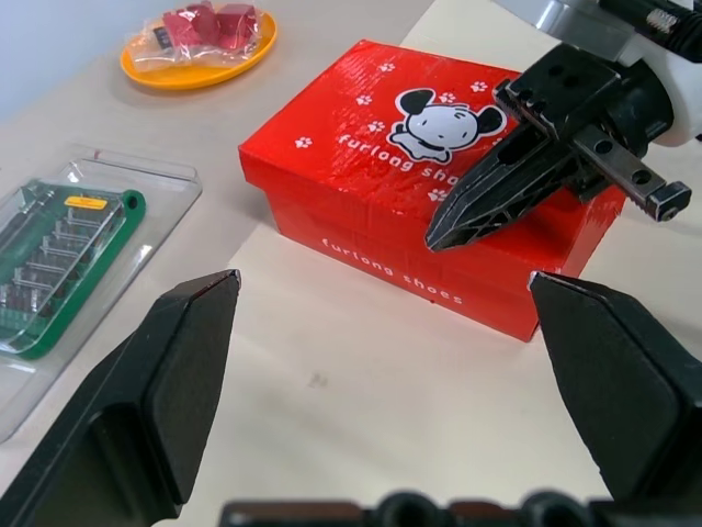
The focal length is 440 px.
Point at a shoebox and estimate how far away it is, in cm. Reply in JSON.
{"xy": [354, 178], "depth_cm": 24.9}
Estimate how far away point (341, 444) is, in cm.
23.1
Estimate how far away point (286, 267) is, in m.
0.312
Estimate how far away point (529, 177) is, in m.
0.181
